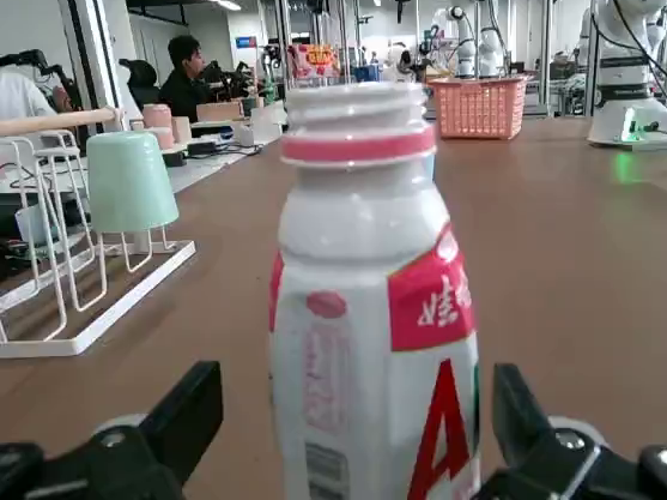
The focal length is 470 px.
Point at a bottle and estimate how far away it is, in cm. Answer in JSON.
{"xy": [373, 321], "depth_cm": 11.1}
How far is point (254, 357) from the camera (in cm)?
35.2
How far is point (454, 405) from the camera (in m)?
0.124
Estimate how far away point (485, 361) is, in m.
0.331
